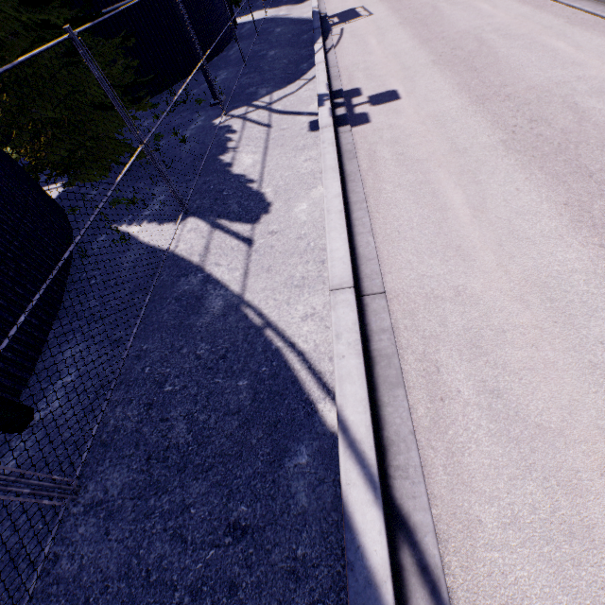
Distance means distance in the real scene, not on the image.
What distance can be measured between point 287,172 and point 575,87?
19.9ft

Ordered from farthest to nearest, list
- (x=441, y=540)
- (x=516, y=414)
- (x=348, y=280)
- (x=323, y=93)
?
1. (x=323, y=93)
2. (x=348, y=280)
3. (x=516, y=414)
4. (x=441, y=540)

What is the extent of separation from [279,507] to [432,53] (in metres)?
11.9

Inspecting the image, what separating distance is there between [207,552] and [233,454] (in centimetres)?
88

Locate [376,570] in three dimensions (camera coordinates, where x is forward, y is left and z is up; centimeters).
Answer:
(229, -56, -203)

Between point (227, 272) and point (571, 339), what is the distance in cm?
486

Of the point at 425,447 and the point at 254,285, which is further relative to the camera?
the point at 254,285

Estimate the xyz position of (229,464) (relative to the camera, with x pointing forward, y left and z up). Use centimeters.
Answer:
(340, 82, -182)

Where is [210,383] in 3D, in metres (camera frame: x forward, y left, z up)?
(4.18, 1.27, -1.12)

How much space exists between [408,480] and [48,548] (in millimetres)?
3639

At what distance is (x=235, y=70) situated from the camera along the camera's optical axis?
42.9 feet

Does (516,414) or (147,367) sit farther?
(147,367)

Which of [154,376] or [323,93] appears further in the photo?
[323,93]

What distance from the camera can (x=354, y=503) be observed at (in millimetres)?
2580

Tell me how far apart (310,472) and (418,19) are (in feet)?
50.8

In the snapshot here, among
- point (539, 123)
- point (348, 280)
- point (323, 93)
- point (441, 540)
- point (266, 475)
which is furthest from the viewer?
point (323, 93)

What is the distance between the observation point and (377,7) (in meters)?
14.1

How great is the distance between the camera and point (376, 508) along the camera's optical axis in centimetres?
252

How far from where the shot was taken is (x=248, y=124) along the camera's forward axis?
9.31m

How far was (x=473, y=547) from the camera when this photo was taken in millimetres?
2447

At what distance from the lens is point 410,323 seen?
3801 millimetres

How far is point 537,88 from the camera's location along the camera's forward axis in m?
6.38

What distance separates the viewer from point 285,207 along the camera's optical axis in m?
6.40
